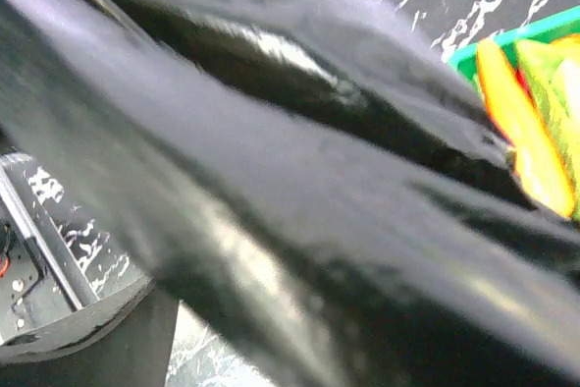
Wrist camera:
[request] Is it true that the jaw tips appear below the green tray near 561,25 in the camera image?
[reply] Yes
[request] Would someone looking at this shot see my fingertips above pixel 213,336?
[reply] Yes
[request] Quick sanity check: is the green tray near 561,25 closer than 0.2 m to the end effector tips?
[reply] No
